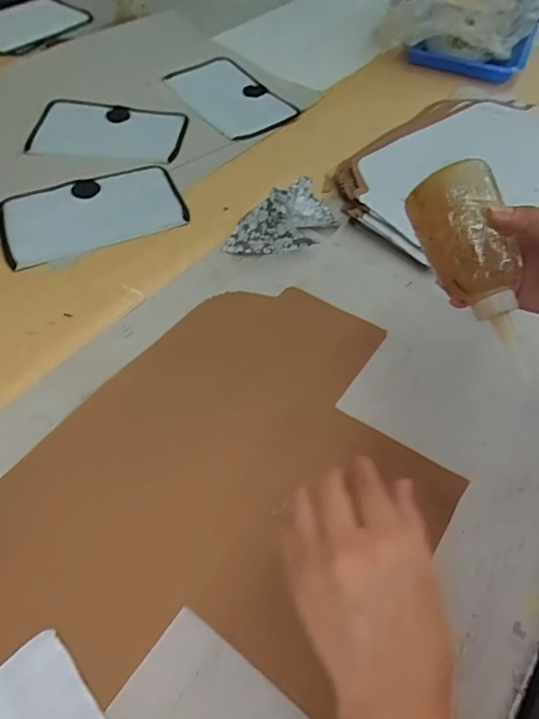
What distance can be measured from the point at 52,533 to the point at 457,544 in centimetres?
32.2

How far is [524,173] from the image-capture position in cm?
87.2

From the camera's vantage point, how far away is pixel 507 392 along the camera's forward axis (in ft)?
1.366

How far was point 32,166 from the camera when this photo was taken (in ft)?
2.046

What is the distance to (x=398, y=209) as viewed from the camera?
0.744 meters

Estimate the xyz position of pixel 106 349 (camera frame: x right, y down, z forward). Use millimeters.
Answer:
(-168, -10, 456)

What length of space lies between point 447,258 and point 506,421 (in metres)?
0.172

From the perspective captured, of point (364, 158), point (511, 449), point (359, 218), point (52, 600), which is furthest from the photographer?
point (364, 158)

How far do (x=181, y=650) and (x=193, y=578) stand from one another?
0.064 m

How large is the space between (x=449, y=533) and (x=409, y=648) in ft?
0.524

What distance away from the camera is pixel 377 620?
213mm

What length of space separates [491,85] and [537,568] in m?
0.746

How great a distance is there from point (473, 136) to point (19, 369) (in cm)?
74.6

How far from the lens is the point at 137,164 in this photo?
0.639m

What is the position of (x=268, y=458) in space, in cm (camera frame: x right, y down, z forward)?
(-0.1, 9.0, 40.4)

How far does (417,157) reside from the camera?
0.671 meters

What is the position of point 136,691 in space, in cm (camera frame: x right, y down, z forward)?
(-8.8, 21.9, 29.3)

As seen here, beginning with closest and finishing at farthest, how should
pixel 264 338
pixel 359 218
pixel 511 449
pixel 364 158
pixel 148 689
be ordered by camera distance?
pixel 148 689 → pixel 511 449 → pixel 264 338 → pixel 359 218 → pixel 364 158

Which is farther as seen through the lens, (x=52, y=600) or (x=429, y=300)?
(x=429, y=300)

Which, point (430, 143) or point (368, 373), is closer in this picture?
point (368, 373)

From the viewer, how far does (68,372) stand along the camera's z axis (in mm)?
437

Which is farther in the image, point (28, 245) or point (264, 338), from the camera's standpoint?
point (28, 245)

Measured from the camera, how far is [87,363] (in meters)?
0.445
